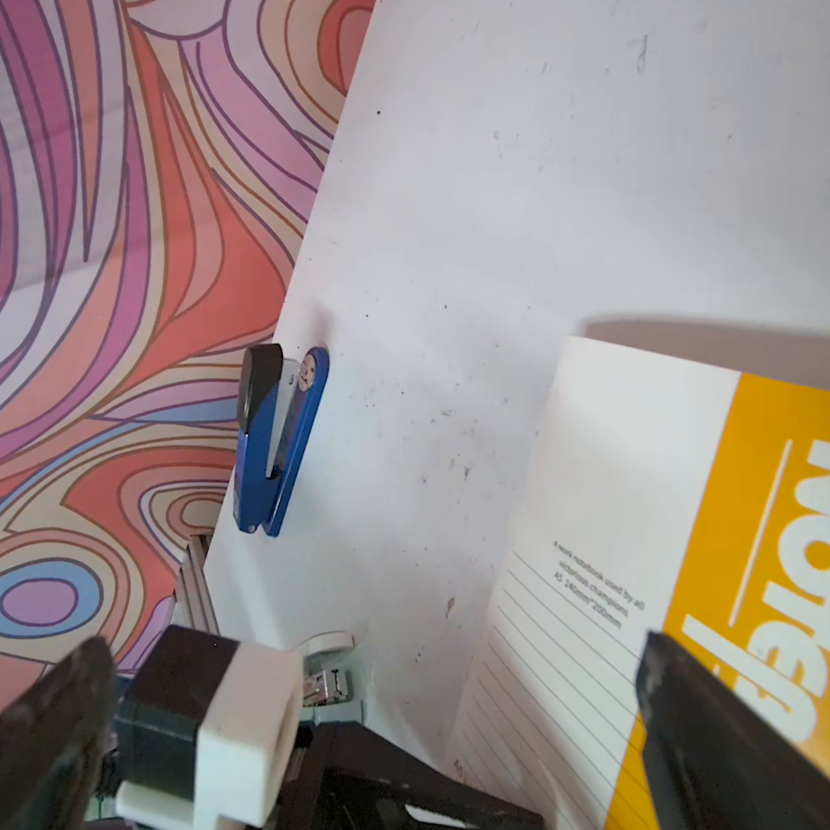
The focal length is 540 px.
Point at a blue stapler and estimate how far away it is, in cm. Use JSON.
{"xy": [280, 385], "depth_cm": 41.9}
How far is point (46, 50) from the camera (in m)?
0.434
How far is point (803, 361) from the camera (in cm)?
17.0
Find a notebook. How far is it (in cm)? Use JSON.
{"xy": [819, 532], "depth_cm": 15.9}
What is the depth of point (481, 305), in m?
0.297
